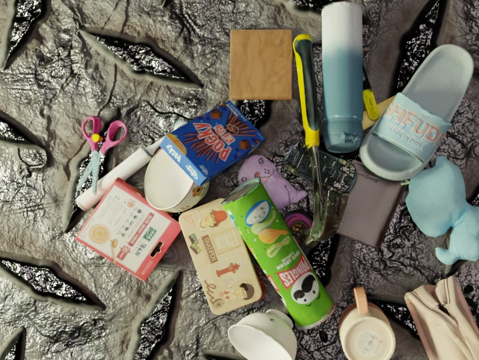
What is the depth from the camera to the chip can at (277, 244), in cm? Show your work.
Edge pixels: (237, 186), (320, 323)
Actual size parallel to the image plane: about 24.4 cm
Apparent size = sqrt((320 - 237)^2 + (323 - 186)^2) = 160 px
Focal length: about 570 px
Distance from the camera = focal length * actual size / apparent size = 570 * 24.4 / 160 = 86.9 cm
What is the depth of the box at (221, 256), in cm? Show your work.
Edge pixels: (201, 204), (240, 307)
Actual size parallel to the image plane: about 17.3 cm
Apparent size = sqrt((240 - 201)^2 + (307 - 204)^2) = 110 px
Distance from the camera = focal length * actual size / apparent size = 570 * 17.3 / 110 = 89.6 cm
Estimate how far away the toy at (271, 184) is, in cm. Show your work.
Edge pixels: (244, 160), (298, 202)
Actual size parallel to the image plane: about 10.8 cm
Apparent size = sqrt((298 - 244)^2 + (202 - 160)^2) = 68 px
Distance from the camera = focal length * actual size / apparent size = 570 * 10.8 / 68 = 90.5 cm
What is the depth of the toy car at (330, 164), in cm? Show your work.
Edge pixels: (286, 153), (354, 182)
Actual size parallel to the image plane: about 11.8 cm
Apparent size = sqrt((354 - 286)^2 + (182 - 153)^2) = 74 px
Distance from the camera = focal length * actual size / apparent size = 570 * 11.8 / 74 = 90.9 cm
